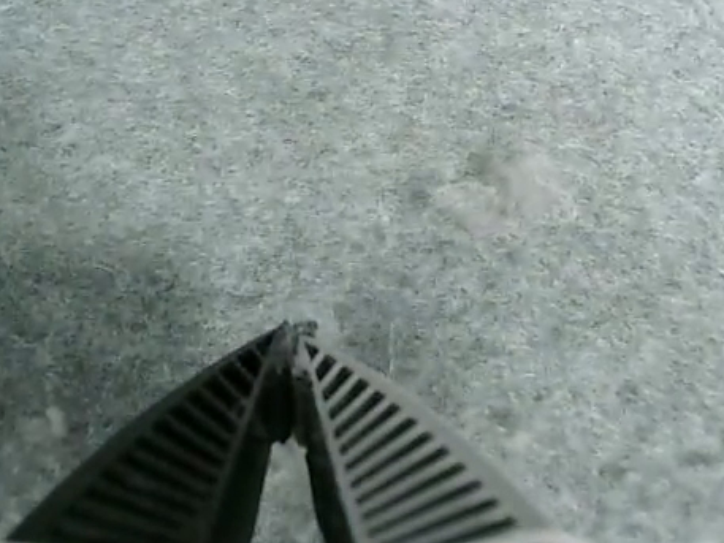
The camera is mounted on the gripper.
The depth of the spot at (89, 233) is 0.206 m.
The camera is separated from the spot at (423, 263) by 0.223 m.
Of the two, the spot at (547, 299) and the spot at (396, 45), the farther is the spot at (396, 45).
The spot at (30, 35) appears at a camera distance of 0.238 m.
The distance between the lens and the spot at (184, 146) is 0.227 m.
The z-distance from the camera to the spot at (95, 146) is 0.221 m.
